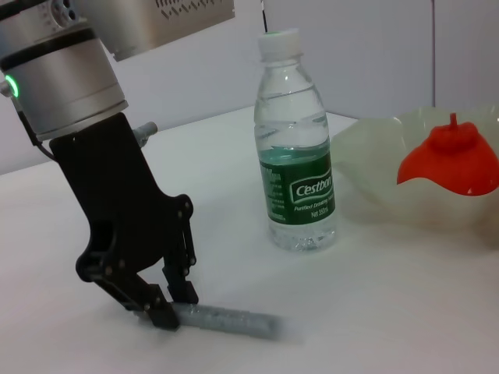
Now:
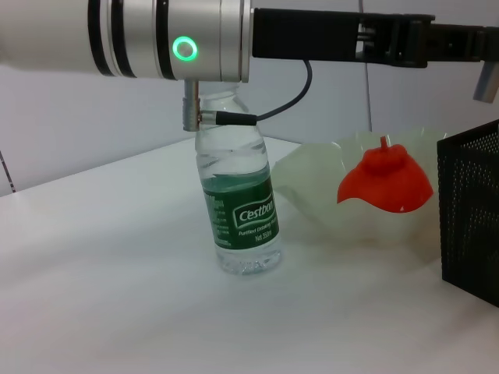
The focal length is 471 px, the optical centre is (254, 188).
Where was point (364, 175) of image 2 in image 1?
[430, 153]
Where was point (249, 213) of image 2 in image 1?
[306, 188]
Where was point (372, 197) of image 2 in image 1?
[437, 177]
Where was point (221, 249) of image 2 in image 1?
[275, 223]
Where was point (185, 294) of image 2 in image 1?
[238, 266]
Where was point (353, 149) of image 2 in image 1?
[416, 126]
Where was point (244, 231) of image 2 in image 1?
[300, 207]
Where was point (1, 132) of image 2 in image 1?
hidden
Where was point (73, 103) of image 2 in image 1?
[129, 71]
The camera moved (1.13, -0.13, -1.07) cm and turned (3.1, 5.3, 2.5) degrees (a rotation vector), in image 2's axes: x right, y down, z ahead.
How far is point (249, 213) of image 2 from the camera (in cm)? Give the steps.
Same point in image 1: (306, 188)
Lens distortion: small
Without the rotation = (306, 188) rotated by (-3.1, -5.3, -2.5) degrees = (263, 212)
Parallax in x = 263 - 249 = 14 px
Pixels from centre = 263 - 254 = 9 px
Depth = (focal length * move right - pixels from centre * move ahead) / parallax = (471 * 1.13 - 9 * (-1.07)) / 14 = (532.23 - (-9.63)) / 14 = 541.86 / 14 = 38.7 cm
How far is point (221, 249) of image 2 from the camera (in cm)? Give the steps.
Same point in image 1: (275, 223)
Lens distortion: small
Without the rotation = (275, 223) rotated by (-3.1, -5.3, -2.5) degrees = (233, 249)
Parallax in x = 233 - 221 = 12 px
Pixels from centre = 233 - 254 = -21 px
Depth = (focal length * move right - pixels from centre * move ahead) / parallax = (471 * 1.13 - (-21) * (-1.07)) / 12 = (532.23 - 22.47) / 12 = 509.76 / 12 = 42.5 cm
